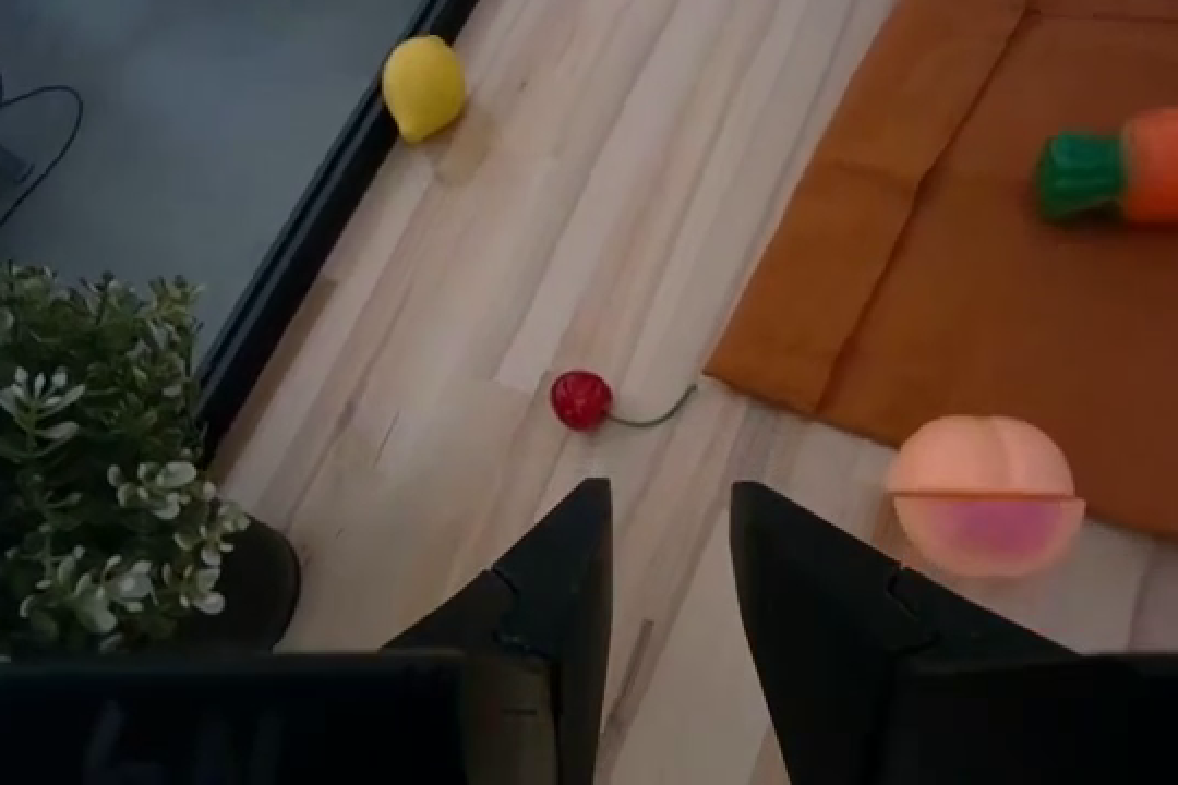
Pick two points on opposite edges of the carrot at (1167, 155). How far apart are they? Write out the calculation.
Actual span ≈ 4.0 cm
Edge pixels: (1167, 107), (1167, 223)
Span in the image = 223 − 107 = 116 px
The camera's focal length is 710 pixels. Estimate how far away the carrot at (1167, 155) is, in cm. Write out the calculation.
Distance = focal length × actual span / span in the image = 710 × 4.0 / 116 = 24.5 cm
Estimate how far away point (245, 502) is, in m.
0.351
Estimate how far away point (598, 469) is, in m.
0.297
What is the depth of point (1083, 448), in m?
0.237
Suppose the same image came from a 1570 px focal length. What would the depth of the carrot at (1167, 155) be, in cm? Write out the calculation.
Distance = focal length × actual span / span in the image = 1570 × 4.0 / 116 = 54.1 cm
